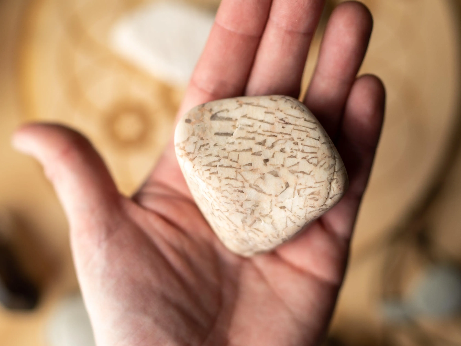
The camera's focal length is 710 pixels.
Give your best guess for how wide the cream-colored rock seen at (x=258, y=169) is. A rough figure will do.

59 mm

How far is the cream-colored rock seen at (x=258, y=169) to the white blurred object in background seen at (x=163, y=39)? A rough figure will do.

146 mm

Tell me the distance from the viewpoint to the cream-colored rock seen at (x=258, y=169). A rough figure will do.

239 mm

what depth is the white blurred object in background seen at (x=163, y=39) at
A rough figure will do.

366 mm

